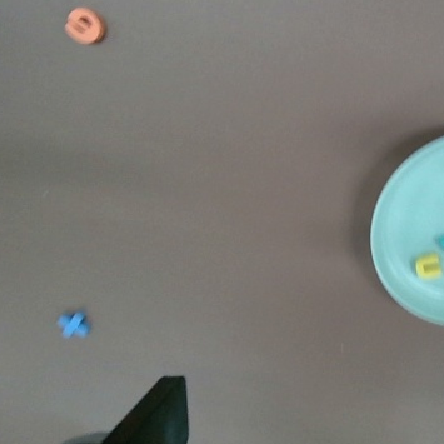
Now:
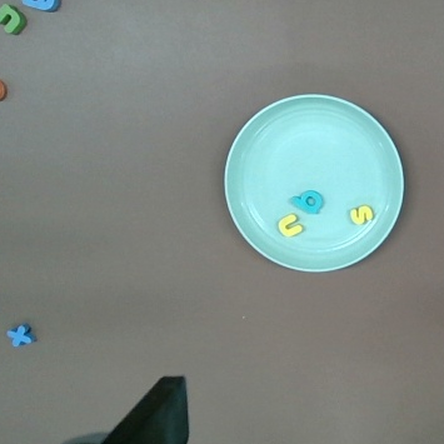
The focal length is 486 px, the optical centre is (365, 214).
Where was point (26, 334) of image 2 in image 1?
[81, 325]
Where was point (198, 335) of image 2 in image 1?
[285, 357]
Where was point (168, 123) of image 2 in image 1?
[312, 119]
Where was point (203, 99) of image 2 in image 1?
[365, 99]
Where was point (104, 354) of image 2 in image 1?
[170, 359]
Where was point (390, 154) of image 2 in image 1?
out of view
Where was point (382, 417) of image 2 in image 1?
out of view
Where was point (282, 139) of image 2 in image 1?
out of view
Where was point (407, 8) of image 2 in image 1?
out of view
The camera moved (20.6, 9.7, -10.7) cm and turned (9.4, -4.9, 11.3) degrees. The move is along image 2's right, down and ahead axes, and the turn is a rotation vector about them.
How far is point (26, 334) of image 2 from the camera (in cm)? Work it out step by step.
Match in image 1: (81, 325)
Lens distortion: too large to triangulate
Depth: about 59.6 cm
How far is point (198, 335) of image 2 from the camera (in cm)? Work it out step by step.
Match in image 1: (285, 357)
Lens distortion: small
Without the rotation = (285, 357) rotated by (-9.4, 4.9, -11.3) degrees = (362, 457)
Shift in x = 362 - 198 = 164 px
Pixels from centre = 362 - 365 = -3 px
Depth = (focal length * move right - pixels from centre * move ahead) / shift = (486 * 20.6 - (-3) * (-10.7)) / 164 = (10011.6 - 32.1) / 164 = 9979.5 / 164 = 60.9 cm
